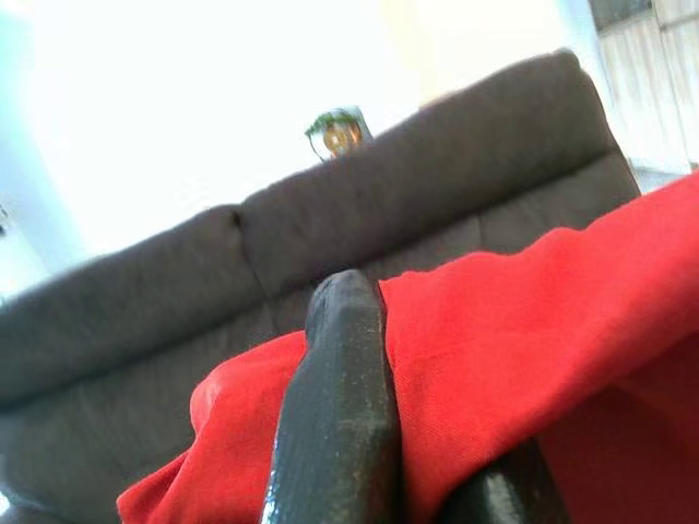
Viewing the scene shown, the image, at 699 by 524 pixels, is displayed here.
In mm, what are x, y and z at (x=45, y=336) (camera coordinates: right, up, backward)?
(-597, -148, -855)

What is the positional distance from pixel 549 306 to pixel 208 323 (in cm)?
85.6

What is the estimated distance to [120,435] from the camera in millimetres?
848

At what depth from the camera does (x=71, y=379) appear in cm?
87.7

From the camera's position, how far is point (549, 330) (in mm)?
61

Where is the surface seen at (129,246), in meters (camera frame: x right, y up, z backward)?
(-0.443, 0.029, -0.876)

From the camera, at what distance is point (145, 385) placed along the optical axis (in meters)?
0.858

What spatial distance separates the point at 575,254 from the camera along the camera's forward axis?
76mm

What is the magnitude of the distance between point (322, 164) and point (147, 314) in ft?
1.435

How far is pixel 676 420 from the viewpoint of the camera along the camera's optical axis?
2.90 inches

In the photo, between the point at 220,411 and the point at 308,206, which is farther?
the point at 308,206

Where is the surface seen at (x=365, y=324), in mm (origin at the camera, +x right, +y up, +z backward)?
(2, -10, -66)

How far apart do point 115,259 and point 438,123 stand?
66.6 cm

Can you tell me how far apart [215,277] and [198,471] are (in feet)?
2.582

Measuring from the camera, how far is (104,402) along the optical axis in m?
0.864

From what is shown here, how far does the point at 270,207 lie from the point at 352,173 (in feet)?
0.541

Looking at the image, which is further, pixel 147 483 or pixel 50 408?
pixel 50 408

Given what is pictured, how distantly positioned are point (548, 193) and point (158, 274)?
728 mm

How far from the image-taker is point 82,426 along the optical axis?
86.0cm

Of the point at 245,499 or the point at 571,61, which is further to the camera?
the point at 571,61

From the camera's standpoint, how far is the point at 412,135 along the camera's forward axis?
30.30 inches
